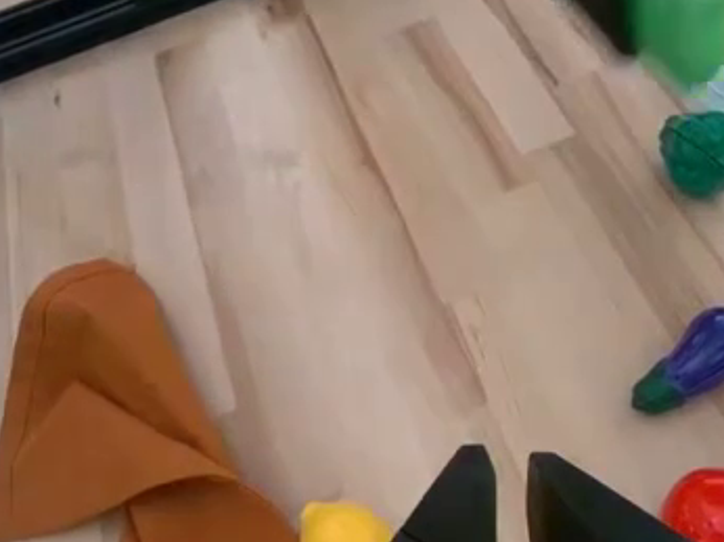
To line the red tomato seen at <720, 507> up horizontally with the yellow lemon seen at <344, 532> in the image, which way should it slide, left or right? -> left
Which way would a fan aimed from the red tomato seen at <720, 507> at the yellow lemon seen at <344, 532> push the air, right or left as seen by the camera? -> left
